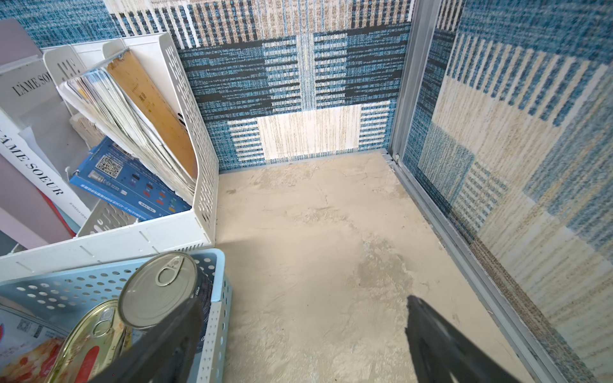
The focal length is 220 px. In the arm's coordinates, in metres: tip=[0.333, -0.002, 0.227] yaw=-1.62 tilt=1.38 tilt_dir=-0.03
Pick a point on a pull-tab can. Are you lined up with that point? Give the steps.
Pull-tab can: at (155, 289)
Where the gripper would land if it went straight down: below the image
Gap right in the image ≈ -0.162 m
Gap up in the image ≈ 0.071 m
Image right, in the arm's axes = (cos(yaw), sin(yaw)) = (cos(-1.62), sin(-1.62)) = (-0.049, -0.999)
Image up, in the arm's axes = (-sin(yaw), cos(yaw)) = (0.999, -0.049)
Move = gap right × image right + gap up × image up = -0.162 × (-0.049, -0.999) + 0.071 × (0.999, -0.049) = (0.079, 0.158) m
New position = tip + move = (0.333, -0.002) + (0.079, 0.158) = (0.412, 0.156) m
Length of the move = √(0.079² + 0.158²) = 0.177 m
Lined up (within 0.02 m)? 0.177 ≥ 0.02, so no
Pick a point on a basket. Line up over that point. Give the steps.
Basket: at (212, 317)
Where the gripper would land if it went straight down: below the image
Gap right in the image ≈ -0.105 m
Gap up in the image ≈ 0.055 m
Image right, in the arm's axes = (cos(yaw), sin(yaw)) = (cos(-1.62), sin(-1.62)) = (-0.049, -0.999)
Image up, in the arm's axes = (-sin(yaw), cos(yaw)) = (0.999, -0.049)
Move = gap right × image right + gap up × image up = -0.105 × (-0.049, -0.999) + 0.055 × (0.999, -0.049) = (0.060, 0.102) m
New position = tip + move = (0.333, -0.002) + (0.060, 0.102) = (0.393, 0.100) m
Length of the move = √(0.060² + 0.102²) = 0.118 m
Lined up before moving (within 0.02 m)? 0.118 ≥ 0.02, so no
